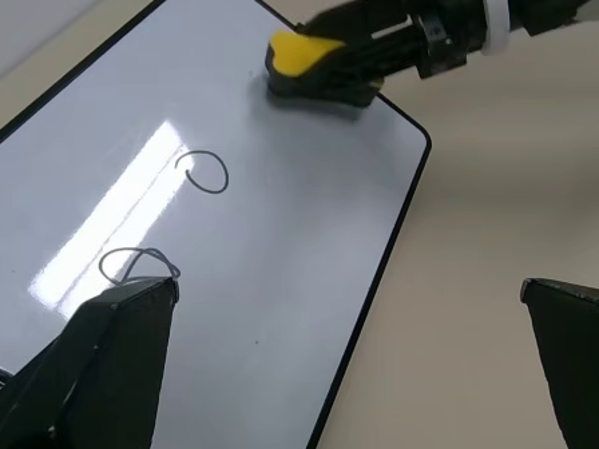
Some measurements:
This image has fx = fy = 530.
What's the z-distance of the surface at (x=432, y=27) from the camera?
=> 0.273 meters.
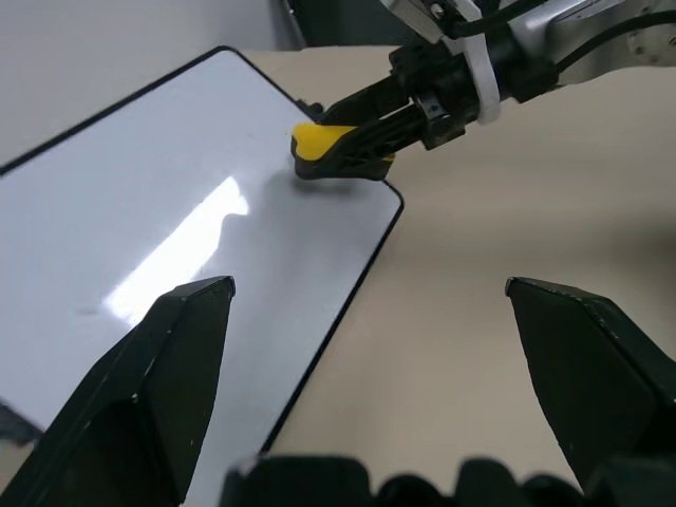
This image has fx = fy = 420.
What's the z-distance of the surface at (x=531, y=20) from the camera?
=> 0.239 meters.
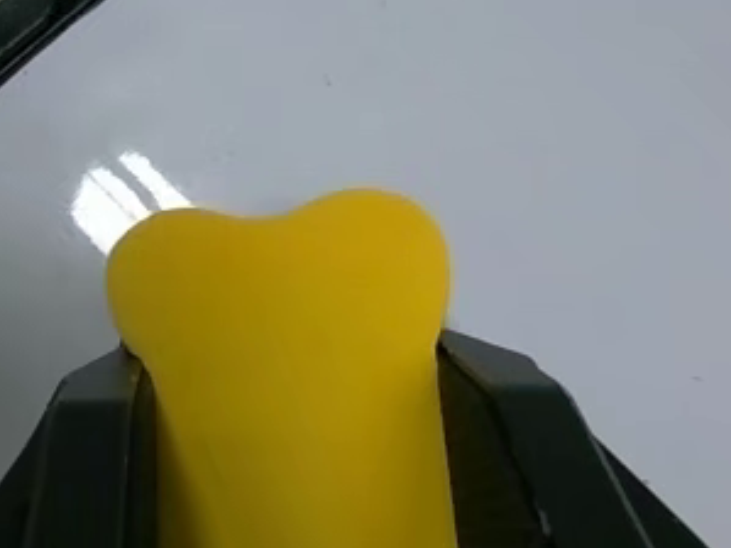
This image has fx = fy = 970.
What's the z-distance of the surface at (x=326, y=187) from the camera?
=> 0.113 meters.
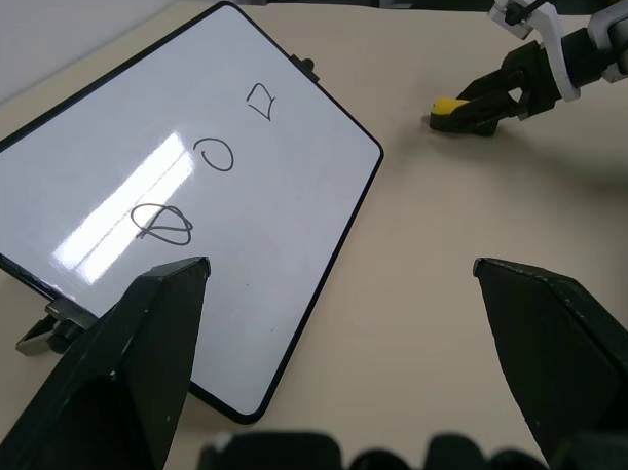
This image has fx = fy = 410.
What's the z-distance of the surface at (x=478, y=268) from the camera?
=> 0.106 meters.
